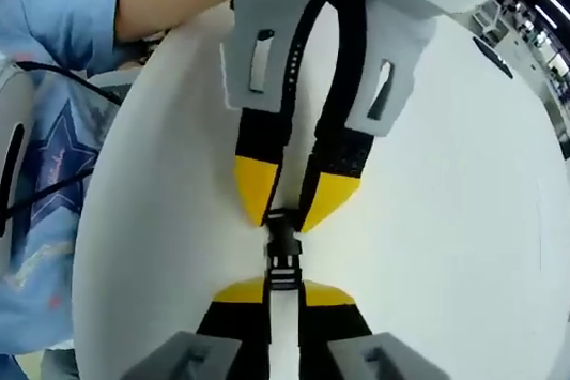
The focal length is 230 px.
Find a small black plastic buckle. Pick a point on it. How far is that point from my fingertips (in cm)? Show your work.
Where the fingertips would meet: at (304, 276), depth ≈ 12.8 cm
Small black plastic buckle: at (282, 275), depth ≈ 12.5 cm
Ahead = object depth - fingertip depth = 12.5 - 12.8 = -0.3 cm
Right of the fingertips ≈ -1.3 cm
Down from the fingertips ≈ -0.2 cm
Straight-line distance = sqrt(ahead^2 + right^2 + down^2) = sqrt((-0.3)^2 + (-1.3)^2 + (-0.2)^2) = 1.3 cm
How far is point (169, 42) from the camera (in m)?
0.179
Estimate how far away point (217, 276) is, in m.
0.122
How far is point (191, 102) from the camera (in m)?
0.157
